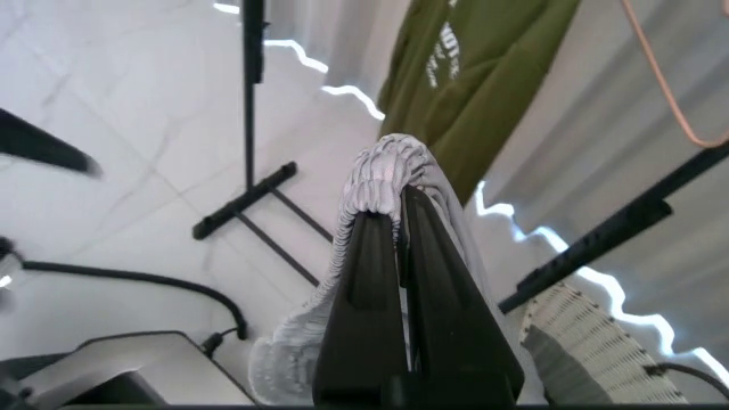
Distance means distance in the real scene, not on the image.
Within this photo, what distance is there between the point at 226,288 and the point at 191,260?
0.130 m

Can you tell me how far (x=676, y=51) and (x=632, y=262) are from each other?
26.58 inches

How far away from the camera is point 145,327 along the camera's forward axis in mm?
893

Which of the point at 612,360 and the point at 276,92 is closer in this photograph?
the point at 612,360

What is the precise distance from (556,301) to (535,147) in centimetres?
56.7

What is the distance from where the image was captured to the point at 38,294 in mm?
876

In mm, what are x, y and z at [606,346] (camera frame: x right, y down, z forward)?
(478, 283, 706)

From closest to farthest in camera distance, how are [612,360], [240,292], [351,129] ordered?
[612,360] → [240,292] → [351,129]

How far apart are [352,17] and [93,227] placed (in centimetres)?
109.3

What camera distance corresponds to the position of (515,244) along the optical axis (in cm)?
132.6

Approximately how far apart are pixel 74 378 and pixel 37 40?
1.370m

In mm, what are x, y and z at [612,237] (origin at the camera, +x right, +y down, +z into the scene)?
(348, 49, 504)

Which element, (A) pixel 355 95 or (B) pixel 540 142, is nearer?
(B) pixel 540 142

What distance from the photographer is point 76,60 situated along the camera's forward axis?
1.338m

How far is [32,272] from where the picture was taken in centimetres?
90.2

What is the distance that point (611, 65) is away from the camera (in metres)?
0.935

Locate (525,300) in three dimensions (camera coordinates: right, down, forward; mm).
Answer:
(298, 178, 663)

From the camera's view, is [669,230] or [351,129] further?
[351,129]

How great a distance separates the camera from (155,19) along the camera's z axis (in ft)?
5.161

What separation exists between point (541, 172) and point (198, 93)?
1.269 meters

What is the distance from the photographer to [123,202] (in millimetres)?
1071

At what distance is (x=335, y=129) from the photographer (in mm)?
1456

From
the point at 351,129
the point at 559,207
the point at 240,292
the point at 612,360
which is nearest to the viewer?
the point at 612,360
